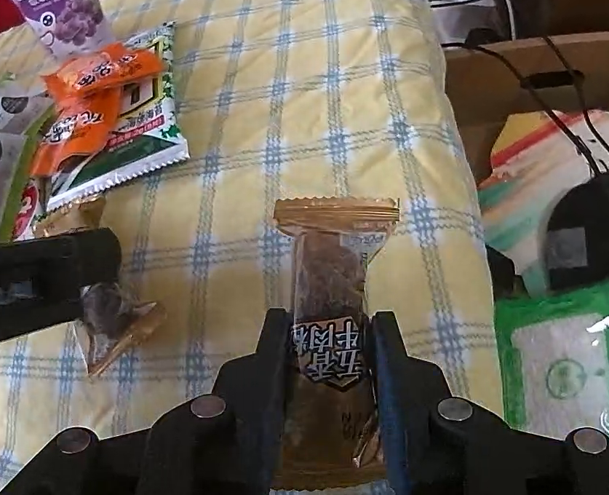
Between the brown snack bar at [333, 277] and the surface at [72, 50], the distance is 26.9 centimetres.
Taking the brown snack bar at [333, 277] as the reference, the surface at [412, 14] is farther away by 12.3 centimetres.
The front-to-back separation from the surface at [550, 482] back to the surface at [215, 140] is 14.4 centimetres.
Along the camera's viewing axis, the surface at [123, 268] is 17.8 centimetres out.
Along the camera's viewing axis, the surface at [327, 9] is 24.9 centimetres out.
The depth at the surface at [72, 50] is 26.4 centimetres.
Between the surface at [327, 9] and the surface at [123, 268], the distance is 19.4 centimetres.
From the surface at [215, 140] to the surface at [412, 14] it is 14.6 centimetres.
